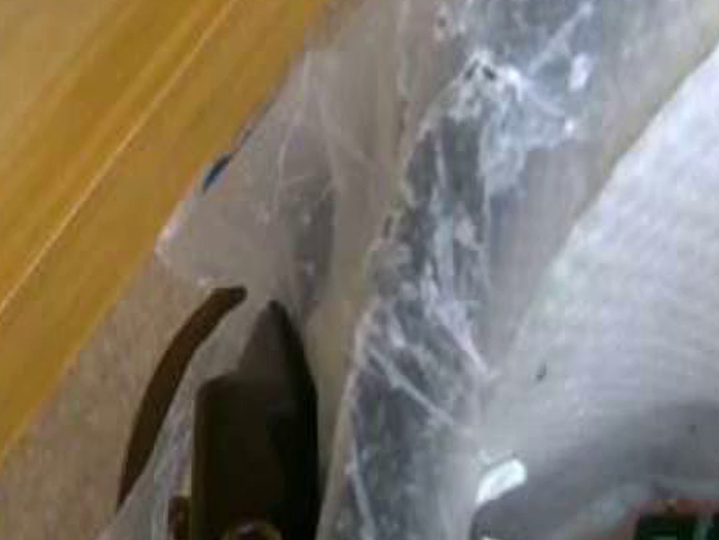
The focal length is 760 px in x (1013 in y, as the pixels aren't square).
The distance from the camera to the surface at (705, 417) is 0.14 m.
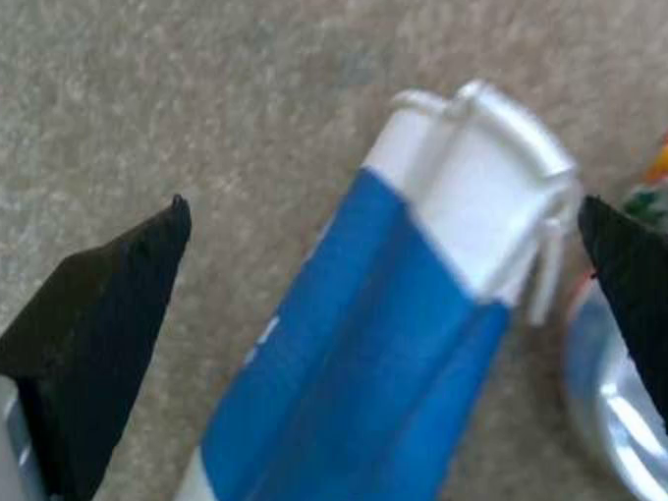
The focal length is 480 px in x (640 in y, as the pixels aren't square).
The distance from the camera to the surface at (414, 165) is 0.16 m.
